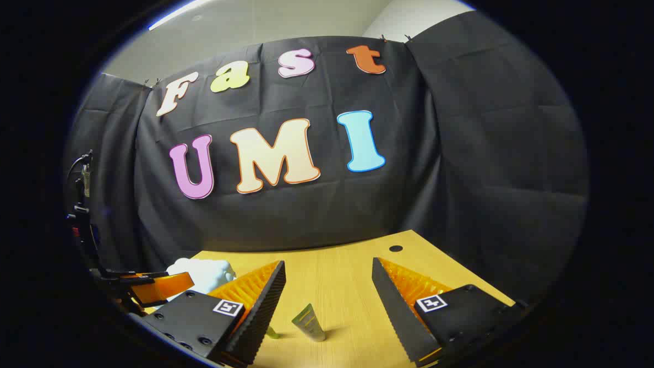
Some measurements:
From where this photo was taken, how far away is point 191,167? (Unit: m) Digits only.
0.622
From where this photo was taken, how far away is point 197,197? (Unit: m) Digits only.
0.635
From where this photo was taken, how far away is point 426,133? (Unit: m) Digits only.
0.731
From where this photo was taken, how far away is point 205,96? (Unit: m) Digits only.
0.610
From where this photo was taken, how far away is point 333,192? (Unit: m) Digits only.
0.713
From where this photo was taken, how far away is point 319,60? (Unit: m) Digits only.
0.669
